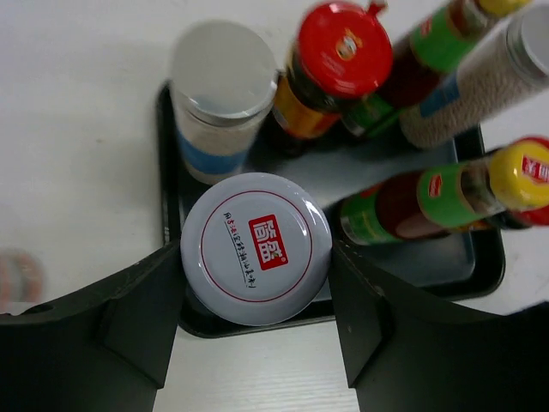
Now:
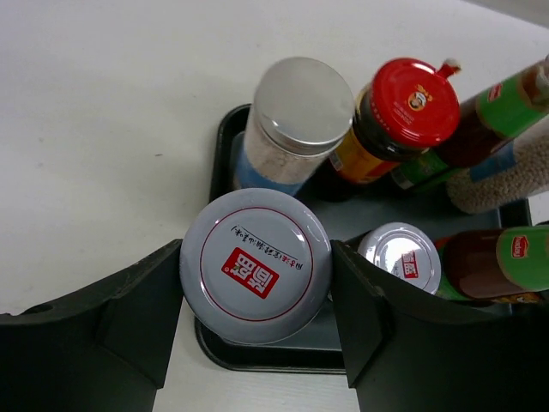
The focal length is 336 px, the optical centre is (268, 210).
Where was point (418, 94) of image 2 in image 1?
[347, 42]
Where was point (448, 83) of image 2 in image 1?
[377, 22]
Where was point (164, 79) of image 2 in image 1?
[89, 56]
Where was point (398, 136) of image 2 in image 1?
[332, 89]
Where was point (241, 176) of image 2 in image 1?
[184, 152]
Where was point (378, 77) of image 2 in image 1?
[302, 30]
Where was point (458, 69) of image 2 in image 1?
[384, 6]
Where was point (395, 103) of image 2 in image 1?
[323, 55]
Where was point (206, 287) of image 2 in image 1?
moved
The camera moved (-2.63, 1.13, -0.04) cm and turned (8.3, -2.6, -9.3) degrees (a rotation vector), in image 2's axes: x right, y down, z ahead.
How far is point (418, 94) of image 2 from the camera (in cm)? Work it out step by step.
Match in image 1: (347, 42)
Lens distortion: small
With the camera's turn undone = (347, 42) rotated by (-8.3, 2.6, 9.3) degrees = (380, 112)
Disparity in x = 380 - 418 = -38 px
Pixels from centre = 380 - 268 = 112 px
Depth = (focal length * move right - pixels from centre * move ahead) / disparity = (336 * (-2.63) - 112 * (-0.04)) / (-38) = (-883.68 - (-4.48)) / (-38) = -879.2 / (-38) = 23.1 cm
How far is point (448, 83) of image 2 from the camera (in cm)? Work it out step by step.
Match in image 1: (377, 22)
Lens distortion: small
With the camera's turn undone = (377, 22) rotated by (-8.3, 2.6, 9.3) degrees = (411, 99)
Disparity in x = 411 - 448 = -37 px
Pixels from centre = 411 - 268 = 143 px
Depth = (focal length * move right - pixels from centre * move ahead) / disparity = (336 * (-2.63) - 143 * (-0.04)) / (-37) = (-883.68 - (-5.72)) / (-37) = -877.96 / (-37) = 23.7 cm
